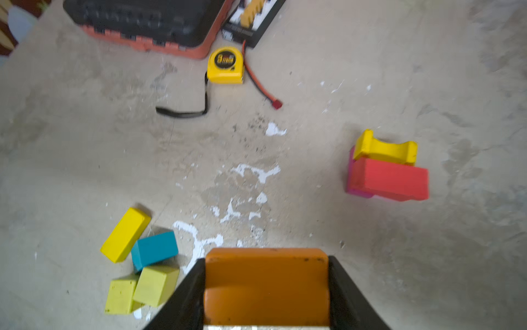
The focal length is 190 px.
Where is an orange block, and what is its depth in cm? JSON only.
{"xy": [266, 286], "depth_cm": 8.1}
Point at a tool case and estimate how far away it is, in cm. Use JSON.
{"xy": [171, 26], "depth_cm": 28.4}
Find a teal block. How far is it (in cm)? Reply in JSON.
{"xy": [152, 249], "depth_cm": 21.9}
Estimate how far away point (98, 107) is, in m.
0.316
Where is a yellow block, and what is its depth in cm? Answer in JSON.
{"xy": [129, 229], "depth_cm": 23.3}
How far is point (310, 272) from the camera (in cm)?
8.2
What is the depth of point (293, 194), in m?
0.247
